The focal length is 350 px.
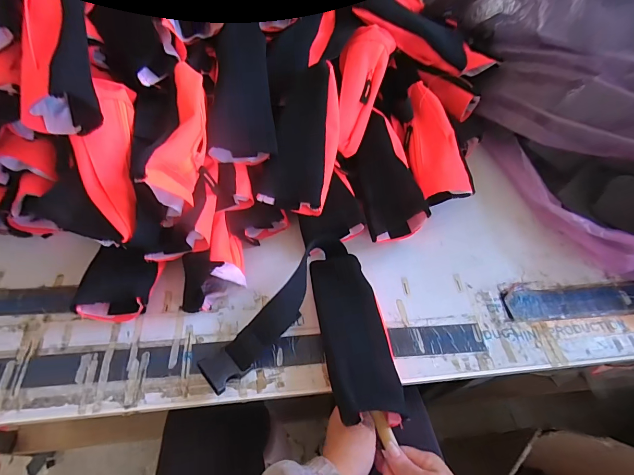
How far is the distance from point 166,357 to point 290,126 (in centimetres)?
36.3

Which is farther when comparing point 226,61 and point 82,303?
point 226,61

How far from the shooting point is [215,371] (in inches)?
16.44

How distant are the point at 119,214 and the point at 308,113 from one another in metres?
0.296

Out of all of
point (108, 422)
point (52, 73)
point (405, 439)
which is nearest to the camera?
point (52, 73)

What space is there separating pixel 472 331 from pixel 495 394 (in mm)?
733

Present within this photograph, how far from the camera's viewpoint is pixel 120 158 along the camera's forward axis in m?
0.440

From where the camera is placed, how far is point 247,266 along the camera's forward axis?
525 mm

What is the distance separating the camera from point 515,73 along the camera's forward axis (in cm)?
63.4

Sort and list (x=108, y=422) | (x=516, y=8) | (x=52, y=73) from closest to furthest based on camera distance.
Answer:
(x=52, y=73)
(x=516, y=8)
(x=108, y=422)

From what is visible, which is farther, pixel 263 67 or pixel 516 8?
pixel 516 8

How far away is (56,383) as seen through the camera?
1.397 ft

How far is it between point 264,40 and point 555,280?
57.2 cm

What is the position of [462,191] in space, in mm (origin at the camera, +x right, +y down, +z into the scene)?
(225, -71, 541)

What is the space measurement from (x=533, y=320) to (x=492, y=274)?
83 mm

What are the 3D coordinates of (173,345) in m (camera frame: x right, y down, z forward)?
(-0.188, 0.141, 0.457)

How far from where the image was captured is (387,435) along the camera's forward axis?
39.8cm

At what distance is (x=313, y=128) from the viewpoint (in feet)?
1.704

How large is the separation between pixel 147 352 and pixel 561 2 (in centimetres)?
82.8

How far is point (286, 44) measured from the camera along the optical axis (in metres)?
0.580

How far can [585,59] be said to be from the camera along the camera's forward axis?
0.562m

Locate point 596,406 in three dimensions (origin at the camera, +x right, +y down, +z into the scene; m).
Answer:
(0.829, 0.503, 1.040)
